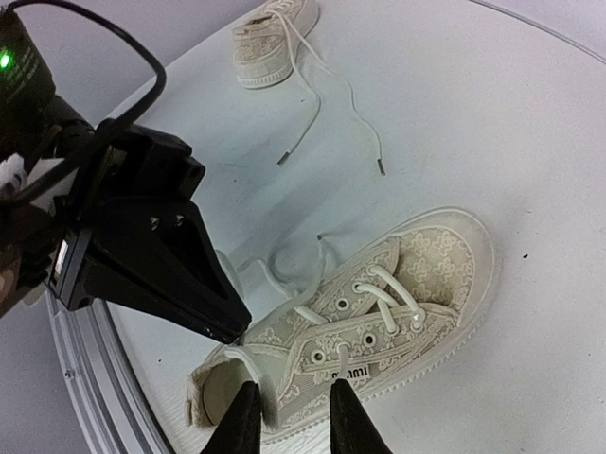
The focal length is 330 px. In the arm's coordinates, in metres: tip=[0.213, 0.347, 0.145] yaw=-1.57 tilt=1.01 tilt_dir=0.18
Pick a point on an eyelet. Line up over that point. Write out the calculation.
Eyelet: at (318, 357)
Spot straight below the gripper: (354, 393)
Error right in the picture ~ -0.014 m
Error up in the picture ~ 0.023 m
Picture right, in the arm's axes = (cos(yaw), sin(yaw)) = (cos(-1.57), sin(-1.57)) = (0.001, -1.000)
Picture up, in the arm's axes = (-sin(yaw), cos(yaw)) = (1.000, 0.001)
Move = error right * picture right + error up * picture up = -0.014 * (0.001, -1.000) + 0.023 * (1.000, 0.001) = (0.023, 0.014) m
Target = tip + move = (0.213, 0.347) + (0.023, 0.014) = (0.236, 0.361) m
Length of the move = sqrt(0.023**2 + 0.014**2) = 0.027 m
Lined up before the move (within 0.02 m)? 0.027 >= 0.02, so no
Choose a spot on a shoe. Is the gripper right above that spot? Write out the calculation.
Shoe: at (394, 311)
Spot straight below the gripper: (354, 393)
Error right in the picture ~ 0.033 m
Error up in the picture ~ 0.048 m
Picture right, in the arm's axes = (cos(yaw), sin(yaw)) = (cos(-1.57), sin(-1.57)) = (0.001, -1.000)
Picture up, in the arm's axes = (-sin(yaw), cos(yaw)) = (1.000, 0.001)
Move = error right * picture right + error up * picture up = 0.033 * (0.001, -1.000) + 0.048 * (1.000, 0.001) = (0.048, -0.033) m
Target = tip + move = (0.213, 0.347) + (0.048, -0.033) = (0.261, 0.314) m
Length of the move = sqrt(0.048**2 + (-0.033)**2) = 0.058 m
Lined up (within 0.02 m)? 0.058 >= 0.02, so no
